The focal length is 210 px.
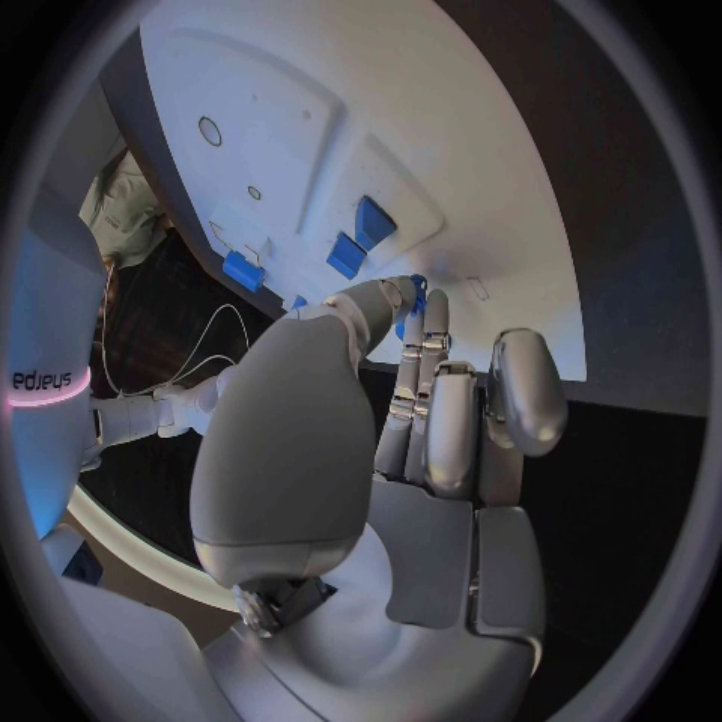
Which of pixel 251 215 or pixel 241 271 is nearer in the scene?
pixel 251 215

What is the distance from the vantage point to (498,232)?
81 mm

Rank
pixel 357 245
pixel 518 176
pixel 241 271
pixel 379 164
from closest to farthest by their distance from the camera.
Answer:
pixel 518 176, pixel 379 164, pixel 357 245, pixel 241 271

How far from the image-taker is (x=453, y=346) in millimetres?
200

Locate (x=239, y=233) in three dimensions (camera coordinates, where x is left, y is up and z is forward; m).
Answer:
(0.129, 0.107, 0.174)

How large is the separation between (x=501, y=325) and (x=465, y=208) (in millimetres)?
84

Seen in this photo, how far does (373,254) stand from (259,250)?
132mm

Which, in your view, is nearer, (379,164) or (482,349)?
(379,164)

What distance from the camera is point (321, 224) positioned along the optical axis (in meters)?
0.129

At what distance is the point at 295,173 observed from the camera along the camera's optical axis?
9.7cm

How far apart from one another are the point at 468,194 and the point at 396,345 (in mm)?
214

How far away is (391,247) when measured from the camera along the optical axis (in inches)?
4.70

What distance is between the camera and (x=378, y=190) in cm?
8.8

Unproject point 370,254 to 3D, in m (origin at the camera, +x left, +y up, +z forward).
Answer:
(-0.005, 0.060, 0.135)

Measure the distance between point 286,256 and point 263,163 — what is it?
0.114m

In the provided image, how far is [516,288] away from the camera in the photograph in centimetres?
10.0

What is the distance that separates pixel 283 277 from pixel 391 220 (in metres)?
0.213

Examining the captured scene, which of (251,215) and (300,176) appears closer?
(300,176)

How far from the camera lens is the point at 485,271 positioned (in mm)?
106

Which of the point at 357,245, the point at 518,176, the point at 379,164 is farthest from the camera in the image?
the point at 357,245

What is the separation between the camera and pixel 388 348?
0.312 metres

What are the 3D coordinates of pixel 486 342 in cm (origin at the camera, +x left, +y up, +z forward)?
(-10.9, 1.4, 16.1)
